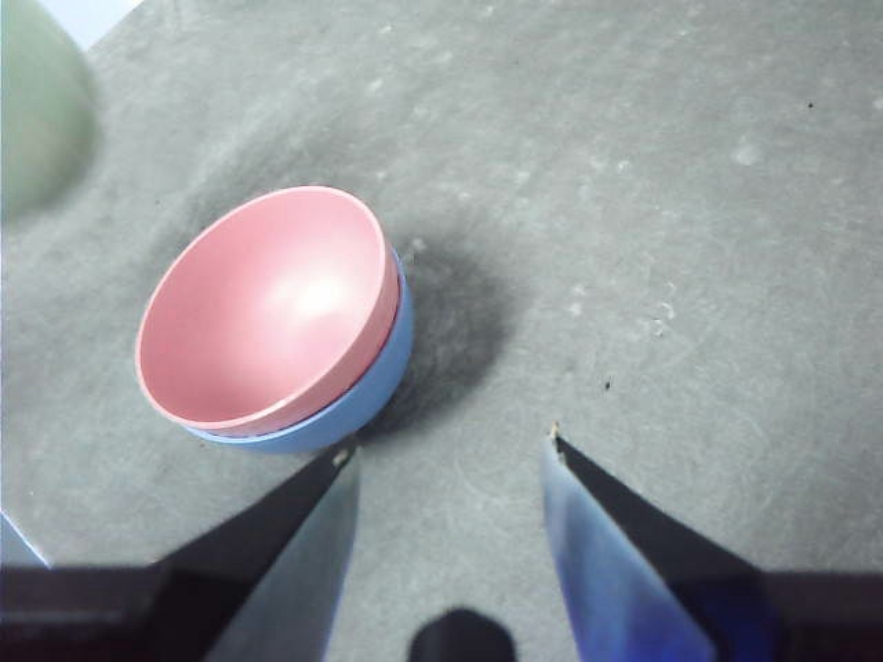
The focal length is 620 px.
How much farther forward along the gripper's pointing direction is the green bowl located at [42, 112] than the fingertips?
a: 115 mm
b: 534 mm
c: 248 mm
d: 1150 mm
c
Would you say the end effector should go up or down, in its camera view, to point directly at the green bowl located at [42, 112]?
a: down
b: up
b
gripper to the green bowl located at [42, 112]: go left or go right?
a: left
b: right
a
